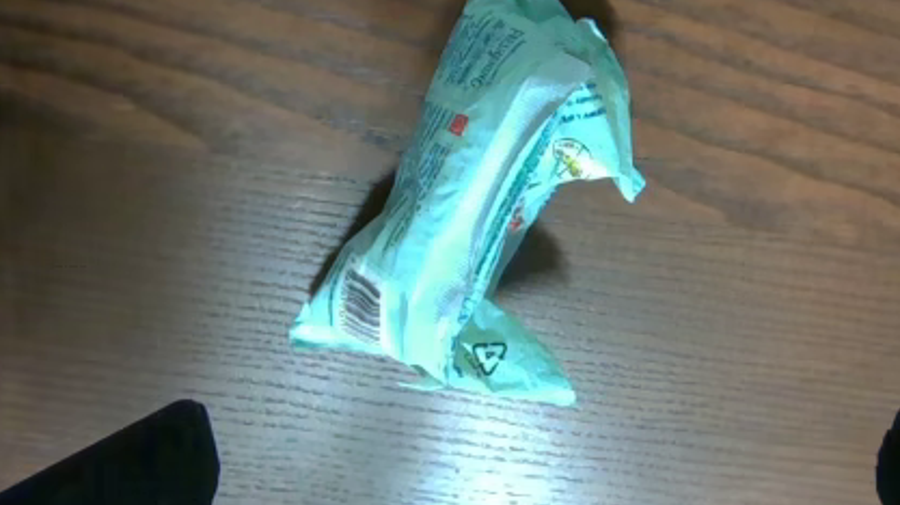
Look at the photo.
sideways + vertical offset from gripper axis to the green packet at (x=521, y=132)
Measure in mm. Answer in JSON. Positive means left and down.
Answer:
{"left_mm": 5, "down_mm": -12}
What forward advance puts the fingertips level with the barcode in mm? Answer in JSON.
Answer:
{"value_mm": 81}
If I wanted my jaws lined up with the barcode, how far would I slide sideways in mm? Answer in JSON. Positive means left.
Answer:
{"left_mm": 46}
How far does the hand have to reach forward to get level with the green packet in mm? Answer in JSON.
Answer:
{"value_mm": 87}
